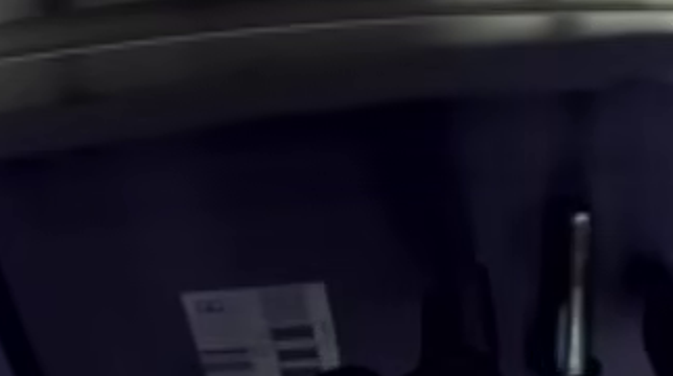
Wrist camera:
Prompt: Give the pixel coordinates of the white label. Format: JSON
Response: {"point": [262, 358]}

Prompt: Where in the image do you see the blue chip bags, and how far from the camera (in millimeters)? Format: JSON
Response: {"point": null, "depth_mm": null}

